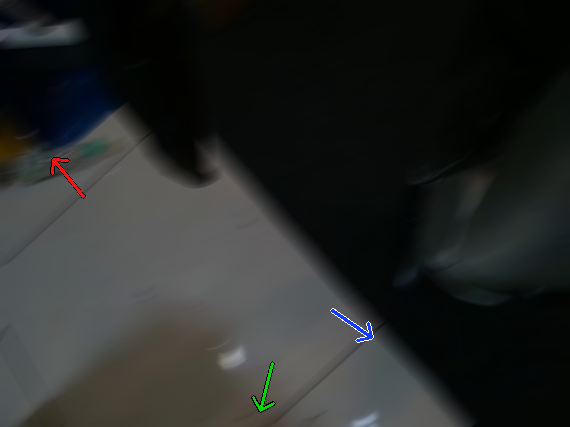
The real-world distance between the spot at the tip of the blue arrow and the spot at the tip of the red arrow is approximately seventy-one centimetres.
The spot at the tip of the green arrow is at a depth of fifty-five centimetres.
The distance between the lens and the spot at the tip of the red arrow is seventy-five centimetres.
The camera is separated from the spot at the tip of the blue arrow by fifty-four centimetres.
